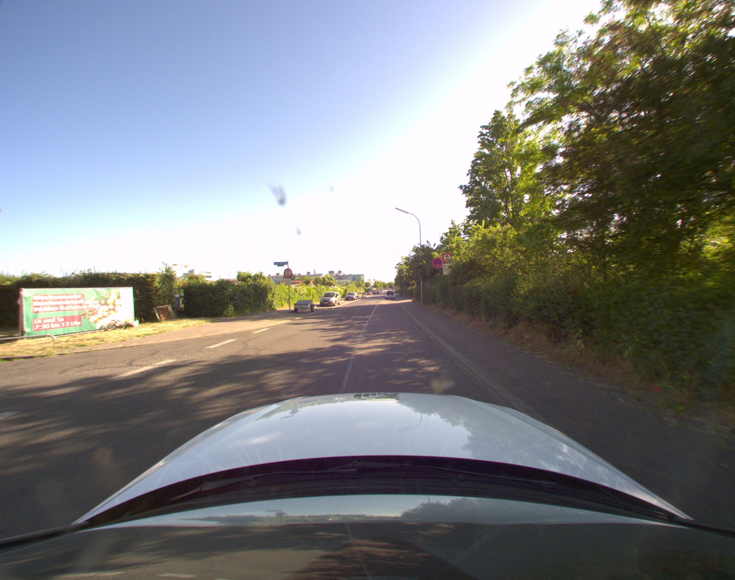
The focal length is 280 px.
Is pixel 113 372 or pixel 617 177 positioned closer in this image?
pixel 617 177

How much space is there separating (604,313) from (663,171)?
8.30ft

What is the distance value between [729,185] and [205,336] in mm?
13145

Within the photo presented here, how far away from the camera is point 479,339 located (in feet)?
25.4

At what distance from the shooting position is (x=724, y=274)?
125 inches

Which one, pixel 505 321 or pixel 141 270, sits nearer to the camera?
pixel 505 321

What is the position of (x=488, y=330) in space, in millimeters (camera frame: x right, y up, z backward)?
(3656, -1304, -8694)

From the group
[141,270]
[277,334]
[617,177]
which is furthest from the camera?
[141,270]

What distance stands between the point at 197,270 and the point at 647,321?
44.0 m

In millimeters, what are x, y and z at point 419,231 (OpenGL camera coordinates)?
(4394, 5215, -25574)

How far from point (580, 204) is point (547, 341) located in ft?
10.2

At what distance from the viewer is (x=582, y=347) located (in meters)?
5.26

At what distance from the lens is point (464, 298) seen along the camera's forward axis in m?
12.0

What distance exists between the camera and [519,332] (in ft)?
23.7

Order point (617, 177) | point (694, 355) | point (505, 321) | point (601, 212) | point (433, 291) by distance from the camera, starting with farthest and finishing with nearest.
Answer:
point (433, 291)
point (505, 321)
point (601, 212)
point (694, 355)
point (617, 177)

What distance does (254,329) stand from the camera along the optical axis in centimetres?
1202

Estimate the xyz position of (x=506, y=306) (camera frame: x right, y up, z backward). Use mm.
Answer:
(3908, -516, -8034)

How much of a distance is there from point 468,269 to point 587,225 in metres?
9.26

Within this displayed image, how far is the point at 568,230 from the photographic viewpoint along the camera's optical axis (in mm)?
5039

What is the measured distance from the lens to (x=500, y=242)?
31.1 ft

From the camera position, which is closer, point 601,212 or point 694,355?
point 694,355

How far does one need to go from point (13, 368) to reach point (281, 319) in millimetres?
9587

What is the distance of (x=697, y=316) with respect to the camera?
3.23m
